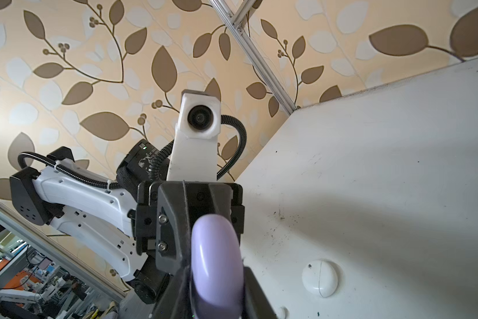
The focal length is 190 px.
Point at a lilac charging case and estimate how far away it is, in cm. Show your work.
Pixel: (216, 263)
Opposite edges: (192, 275), (243, 275)
Size in pixels = 243 - 192 = 51 px
True size ≈ 2.1 cm
Distance = focal length · true size / size in pixels = 190 · 2.1 / 51 = 7.8 cm
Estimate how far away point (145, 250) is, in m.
0.186
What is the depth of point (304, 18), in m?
0.591
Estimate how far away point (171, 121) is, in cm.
76.1
